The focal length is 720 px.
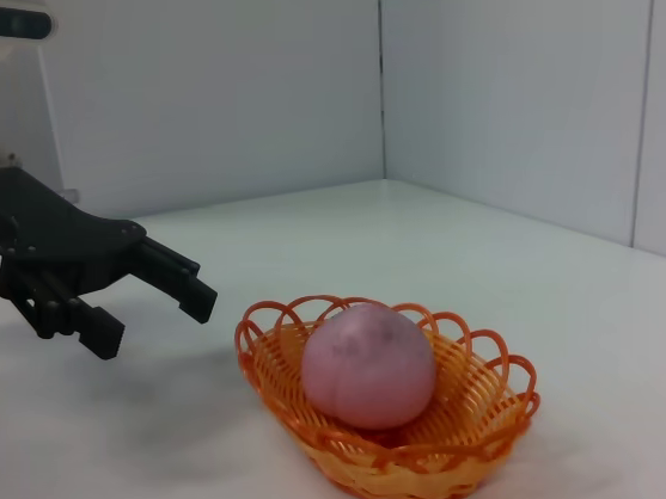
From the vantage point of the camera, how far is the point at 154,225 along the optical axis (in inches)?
30.71

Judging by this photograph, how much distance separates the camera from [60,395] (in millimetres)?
407

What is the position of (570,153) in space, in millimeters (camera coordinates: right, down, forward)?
(214, -86, 660)

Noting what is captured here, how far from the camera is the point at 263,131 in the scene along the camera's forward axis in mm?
877

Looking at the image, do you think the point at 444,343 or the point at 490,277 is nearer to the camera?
the point at 444,343

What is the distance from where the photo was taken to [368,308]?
344 mm

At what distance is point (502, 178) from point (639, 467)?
46.8 cm

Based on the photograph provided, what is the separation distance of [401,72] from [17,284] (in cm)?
64.0

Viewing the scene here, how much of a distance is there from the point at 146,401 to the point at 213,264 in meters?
0.25

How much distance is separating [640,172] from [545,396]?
29.1cm

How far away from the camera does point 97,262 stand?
362mm

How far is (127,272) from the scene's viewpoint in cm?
39.2

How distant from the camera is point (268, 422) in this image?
0.37 m

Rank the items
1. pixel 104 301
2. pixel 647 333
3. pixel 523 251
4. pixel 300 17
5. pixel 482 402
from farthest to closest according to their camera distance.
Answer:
pixel 300 17, pixel 523 251, pixel 104 301, pixel 647 333, pixel 482 402

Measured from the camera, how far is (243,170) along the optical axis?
877 mm

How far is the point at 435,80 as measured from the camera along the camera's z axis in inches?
32.59

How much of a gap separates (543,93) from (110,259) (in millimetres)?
461

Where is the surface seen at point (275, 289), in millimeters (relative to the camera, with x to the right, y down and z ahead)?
(-45, 31, 559)

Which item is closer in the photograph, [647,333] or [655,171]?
[647,333]

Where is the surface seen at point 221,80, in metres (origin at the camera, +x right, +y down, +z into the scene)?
(-0.128, -0.195, 0.840)

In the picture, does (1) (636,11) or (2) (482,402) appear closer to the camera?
(2) (482,402)

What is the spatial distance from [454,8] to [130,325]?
49.1cm

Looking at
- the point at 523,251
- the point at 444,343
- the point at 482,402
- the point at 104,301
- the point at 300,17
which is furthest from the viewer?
the point at 300,17
